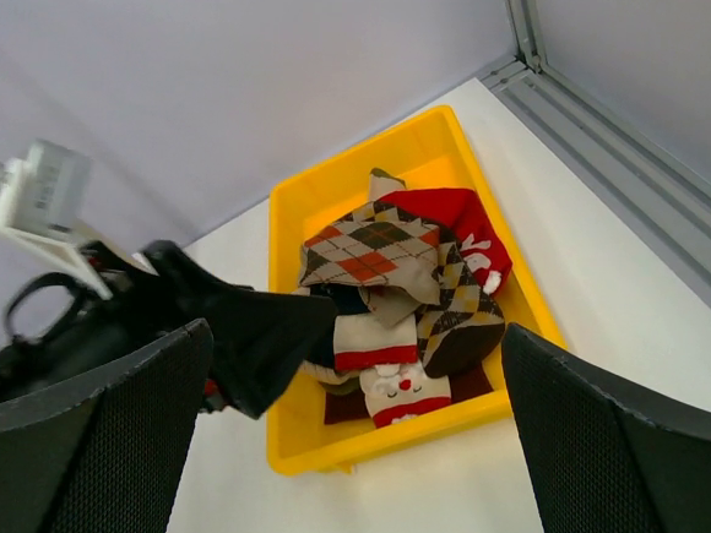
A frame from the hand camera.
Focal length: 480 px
Is the surface at (102, 210) farther from the camera than the surface at (327, 370), or is it the other way around? Use a full sentence. Between the surface at (102, 210) and the surface at (327, 370), the greater distance from the camera belongs to the surface at (102, 210).
Which has the larger distance to the camera, the surface at (190, 434) or the surface at (183, 308)? Use a full sentence. Comparing how far the surface at (190, 434) and the surface at (183, 308) are from the camera, the farther is the surface at (183, 308).
What's the distance to the surface at (421, 346) from the camera position in centimetres? Use a full sentence. The surface at (421, 346) lies at roughly 41.1 cm from the camera.
Depth estimate for the surface at (314, 68), please. Give it in centimetres. Use a full sentence. The picture puts the surface at (314, 68) at a depth of 64.9 cm.
What depth would a depth sensor at the camera report for the surface at (383, 33) in centimetres? Use a full sentence. The estimated depth of the surface at (383, 33) from the camera is 64.1 cm.
Checking: how far is the surface at (190, 434) from the surface at (421, 346) in centimetres? Use a full sentence. The 3D distance between the surface at (190, 434) and the surface at (421, 346) comes to 29.6 cm.
what's the real distance the surface at (327, 370) to the surface at (102, 210)
Give it in centimetres. Use a full sentence. The 3D distance between the surface at (327, 370) and the surface at (102, 210) comes to 48.2 cm.
